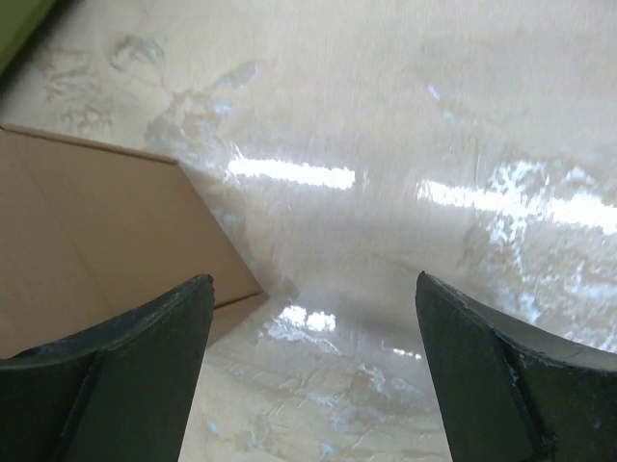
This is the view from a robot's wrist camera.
**Question:** Let me know the depth of the paper box near 96,231. (Unit: cm) Tell me briefly.
**Answer:** About 15.4 centimetres.

**Question:** please estimate depth for the point at 576,242
(Unit: cm) Answer in a sentence.
**Answer:** The camera is 17.0 centimetres from the point at 576,242.

**Question:** Who is nearer to the camera, the point at 405,73 or the point at 601,157? Tell me briefly.
**Answer:** The point at 601,157, it seems.

**Question:** Depth check: is the point at 81,107 in front of the point at 343,429 from the camera's point of view?
**Answer:** No.

**Question:** how about the point at 493,115, is it farther than 10 centimetres from the camera
**Answer:** Yes.

